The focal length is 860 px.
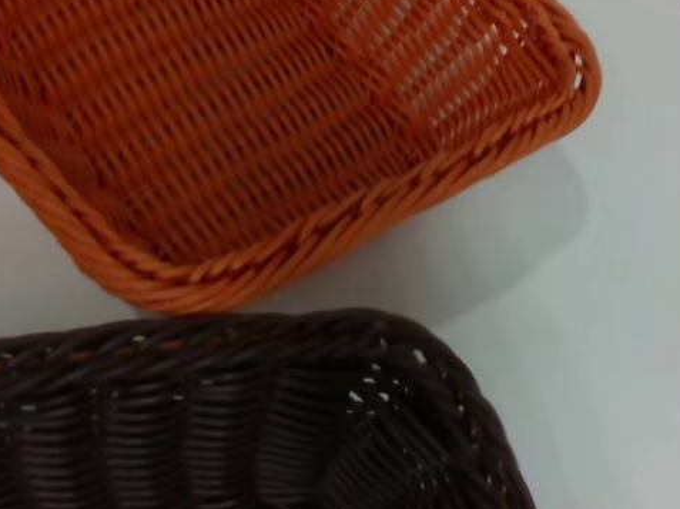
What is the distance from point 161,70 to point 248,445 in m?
0.178

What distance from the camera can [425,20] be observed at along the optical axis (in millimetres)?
362

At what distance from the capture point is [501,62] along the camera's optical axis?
1.110 feet

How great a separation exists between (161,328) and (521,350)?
172 millimetres

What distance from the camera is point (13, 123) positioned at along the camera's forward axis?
269 mm

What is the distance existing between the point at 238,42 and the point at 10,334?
16.0cm

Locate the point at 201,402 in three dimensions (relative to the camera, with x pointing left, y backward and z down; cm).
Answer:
(4.0, -25.4, 4.3)

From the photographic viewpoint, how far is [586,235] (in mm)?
390

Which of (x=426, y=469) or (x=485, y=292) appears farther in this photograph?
(x=485, y=292)

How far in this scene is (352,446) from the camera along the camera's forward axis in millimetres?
280

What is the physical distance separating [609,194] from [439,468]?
8.02 inches

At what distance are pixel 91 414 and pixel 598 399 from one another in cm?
20.8

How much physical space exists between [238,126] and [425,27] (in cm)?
8.9

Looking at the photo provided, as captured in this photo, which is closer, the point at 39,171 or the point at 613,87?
the point at 39,171

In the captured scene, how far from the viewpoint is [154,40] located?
15.00 inches

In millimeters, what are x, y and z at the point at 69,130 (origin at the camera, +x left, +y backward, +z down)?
(109, -354, -50)

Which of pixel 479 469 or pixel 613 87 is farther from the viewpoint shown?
pixel 613 87

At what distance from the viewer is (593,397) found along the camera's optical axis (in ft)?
1.162

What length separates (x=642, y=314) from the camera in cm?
37.7

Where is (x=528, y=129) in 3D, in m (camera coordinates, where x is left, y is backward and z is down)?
(-0.064, -0.292, -0.043)

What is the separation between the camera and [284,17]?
40.2 centimetres
